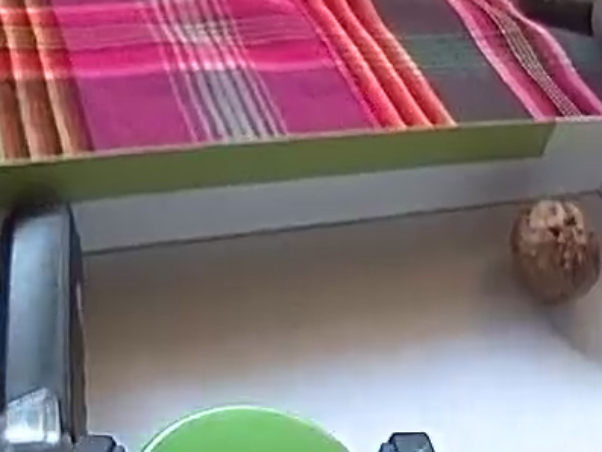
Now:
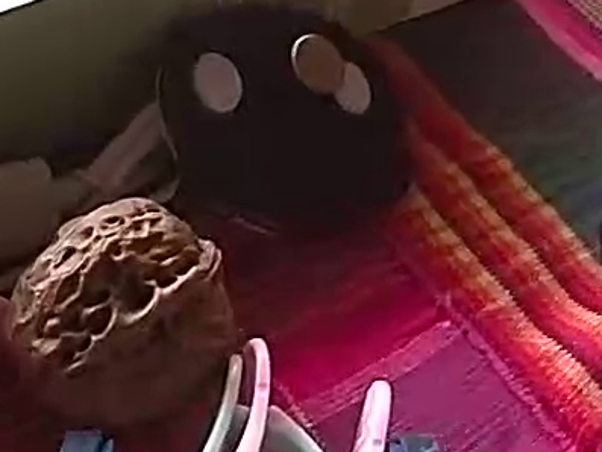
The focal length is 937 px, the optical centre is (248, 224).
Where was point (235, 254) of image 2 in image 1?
out of view
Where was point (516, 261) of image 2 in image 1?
out of view
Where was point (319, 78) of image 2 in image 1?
out of view
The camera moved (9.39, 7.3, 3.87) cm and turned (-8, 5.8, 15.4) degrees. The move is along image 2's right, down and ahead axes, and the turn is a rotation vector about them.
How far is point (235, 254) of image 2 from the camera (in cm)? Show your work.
Same point in image 1: out of view, so can't triangulate
Depth ≈ 15.4 cm
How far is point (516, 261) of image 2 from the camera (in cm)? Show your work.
Same point in image 1: out of view, so can't triangulate
Depth ≈ 15.8 cm
